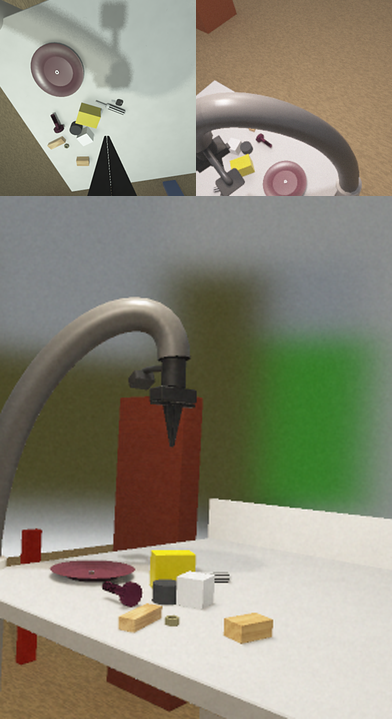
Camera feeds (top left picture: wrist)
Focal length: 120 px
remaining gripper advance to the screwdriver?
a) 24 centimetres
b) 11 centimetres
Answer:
a
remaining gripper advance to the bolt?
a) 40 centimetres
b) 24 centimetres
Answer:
b
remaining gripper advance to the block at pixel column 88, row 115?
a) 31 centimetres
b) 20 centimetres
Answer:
b
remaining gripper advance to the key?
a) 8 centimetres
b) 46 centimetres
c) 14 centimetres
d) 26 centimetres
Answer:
d
